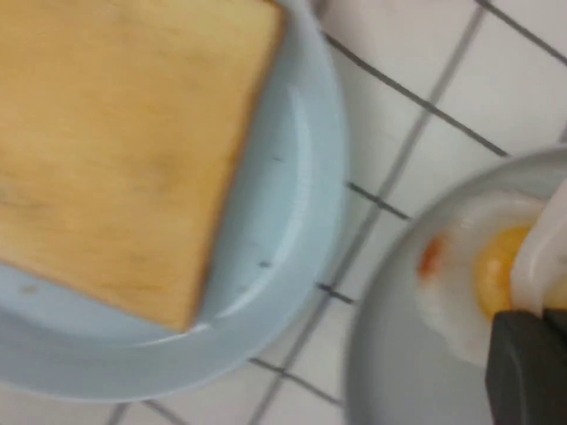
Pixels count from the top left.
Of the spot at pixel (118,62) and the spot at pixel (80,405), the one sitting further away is the spot at pixel (80,405).
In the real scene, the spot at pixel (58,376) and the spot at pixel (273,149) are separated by twelve centimetres, point to point.
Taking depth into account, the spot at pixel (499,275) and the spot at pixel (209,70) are thirteen centimetres apart.
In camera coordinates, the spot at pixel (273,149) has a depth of twenty centimetres.
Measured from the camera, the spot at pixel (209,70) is eighteen centimetres away.
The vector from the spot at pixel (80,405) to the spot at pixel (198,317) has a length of six centimetres.
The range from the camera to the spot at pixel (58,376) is twenty-one centimetres.
